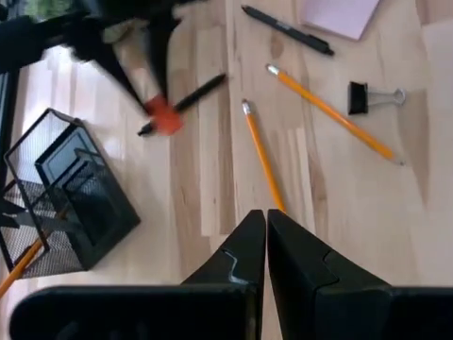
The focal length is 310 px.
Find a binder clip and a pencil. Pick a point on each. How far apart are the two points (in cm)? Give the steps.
Binder clip: pixel (359, 93), depth: about 32.3 cm
Pencil: pixel (288, 80), depth: about 35.5 cm
Difference in the image plane: about 7.4 cm
Depth difference = 35.5 - 32.3 = 3.2 cm
Distance = sqrt(difference in the image plane^2 + depth difference^2) = sqrt(7.4^2 + 3.2^2) = 8.1 cm
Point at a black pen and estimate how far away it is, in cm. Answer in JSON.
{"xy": [304, 38], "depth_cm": 35.5}
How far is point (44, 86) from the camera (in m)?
0.516
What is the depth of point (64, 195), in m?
0.400
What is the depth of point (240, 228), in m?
0.087
